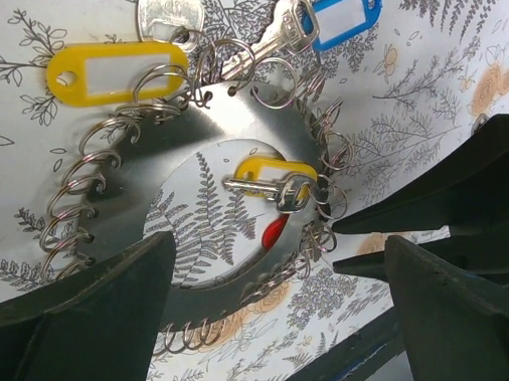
Prompt: In terms of the image's left and right, which way does the blue-tagged key at [340, 15] go to reach the yellow-tagged key at [120, 64]?
Response: left

Prompt: Can you tell me whether moving the gripper 6 inches forward would bring its fingertips beyond the blue-tagged key at [340, 15]? Reply YES or NO.
Response: YES.

